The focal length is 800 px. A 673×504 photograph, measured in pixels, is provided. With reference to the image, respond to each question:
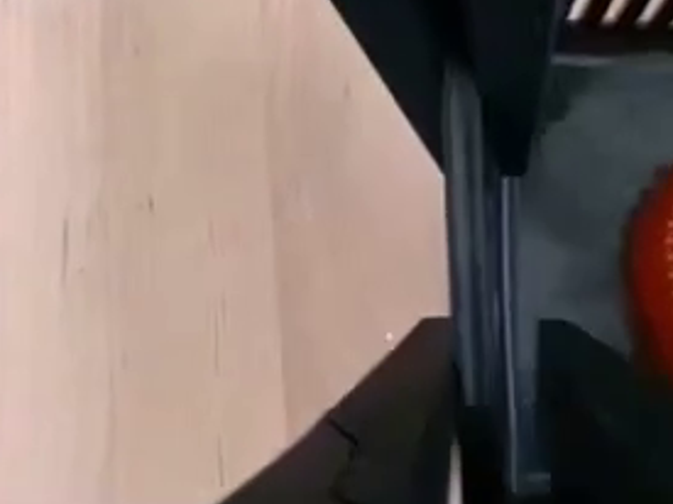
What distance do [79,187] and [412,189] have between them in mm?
97

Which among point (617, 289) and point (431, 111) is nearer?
point (431, 111)

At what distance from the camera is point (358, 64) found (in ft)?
0.804

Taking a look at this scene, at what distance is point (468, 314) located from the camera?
0.094 m

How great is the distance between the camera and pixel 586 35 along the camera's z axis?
0.159m

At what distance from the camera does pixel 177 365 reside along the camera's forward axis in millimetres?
232

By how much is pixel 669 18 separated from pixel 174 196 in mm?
146

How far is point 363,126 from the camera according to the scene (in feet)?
0.794

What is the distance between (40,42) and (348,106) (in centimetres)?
9.4

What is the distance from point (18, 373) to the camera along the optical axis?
9.15 inches

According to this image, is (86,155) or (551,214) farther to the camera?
(86,155)

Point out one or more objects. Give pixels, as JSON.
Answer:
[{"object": "slotted black basket", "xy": [495, 370]}]

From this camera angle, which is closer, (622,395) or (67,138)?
(622,395)

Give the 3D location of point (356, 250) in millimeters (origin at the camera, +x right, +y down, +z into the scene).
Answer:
(6, -1, 237)

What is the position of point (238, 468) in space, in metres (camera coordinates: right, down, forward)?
(-0.026, 0.060, 0.228)

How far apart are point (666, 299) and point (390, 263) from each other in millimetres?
101

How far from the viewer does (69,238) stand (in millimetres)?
238

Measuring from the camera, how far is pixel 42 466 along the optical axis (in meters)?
0.229
